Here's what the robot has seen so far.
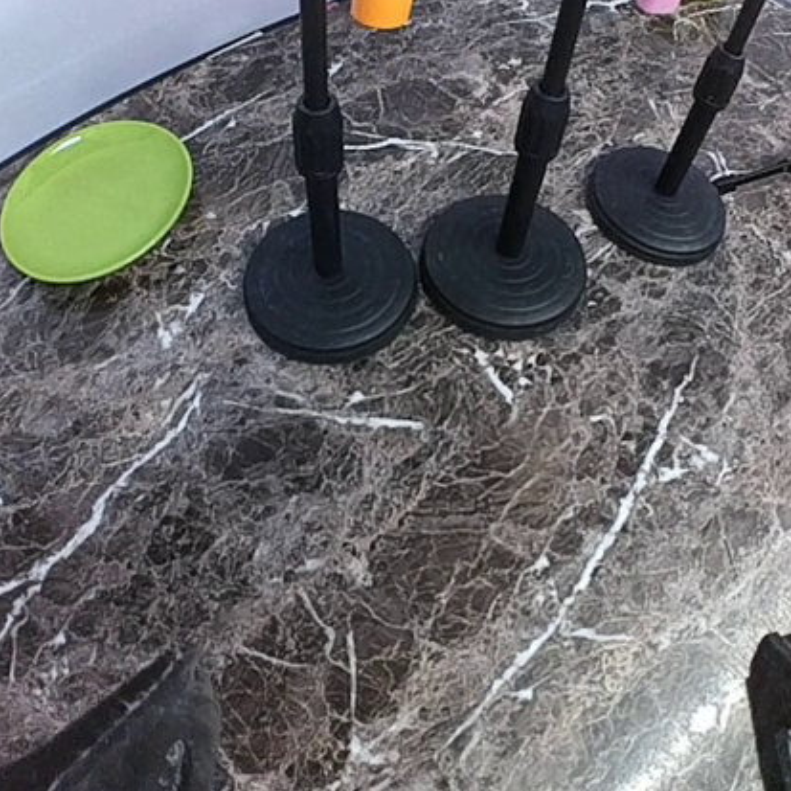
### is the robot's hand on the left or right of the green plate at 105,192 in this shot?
right

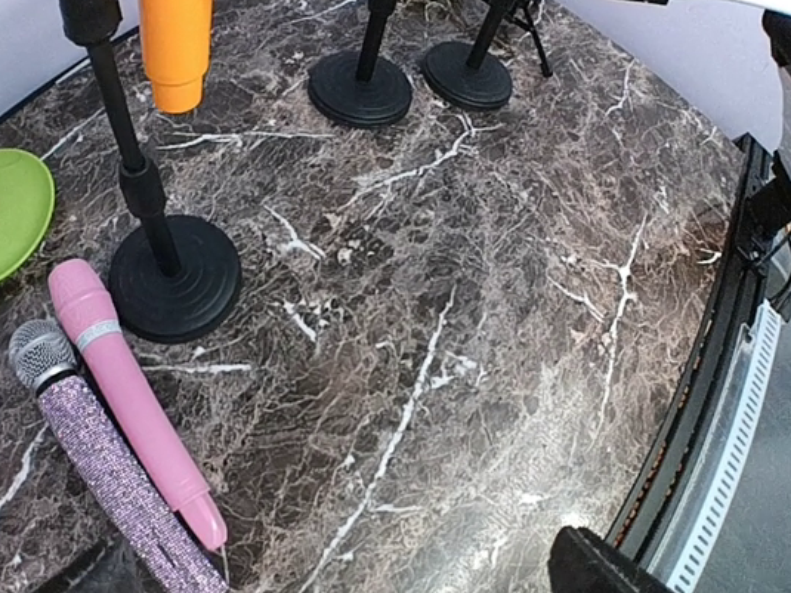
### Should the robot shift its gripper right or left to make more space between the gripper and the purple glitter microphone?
right

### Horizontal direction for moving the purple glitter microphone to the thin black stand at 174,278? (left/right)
right

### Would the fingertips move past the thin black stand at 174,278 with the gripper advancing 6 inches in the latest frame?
no

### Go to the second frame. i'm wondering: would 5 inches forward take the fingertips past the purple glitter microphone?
no

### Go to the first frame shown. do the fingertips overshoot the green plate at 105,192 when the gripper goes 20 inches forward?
yes

